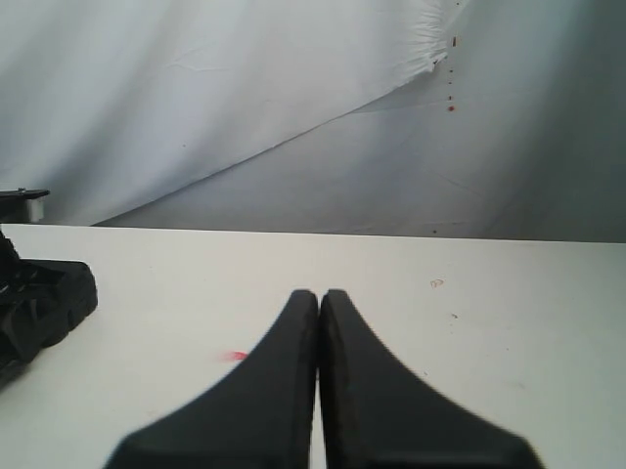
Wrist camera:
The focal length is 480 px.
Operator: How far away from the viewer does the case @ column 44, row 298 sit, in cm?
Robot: 46 centimetres
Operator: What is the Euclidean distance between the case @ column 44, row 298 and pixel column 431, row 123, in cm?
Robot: 69 centimetres
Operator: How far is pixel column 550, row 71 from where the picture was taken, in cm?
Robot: 83 centimetres
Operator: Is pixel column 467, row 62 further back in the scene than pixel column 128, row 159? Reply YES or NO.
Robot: NO
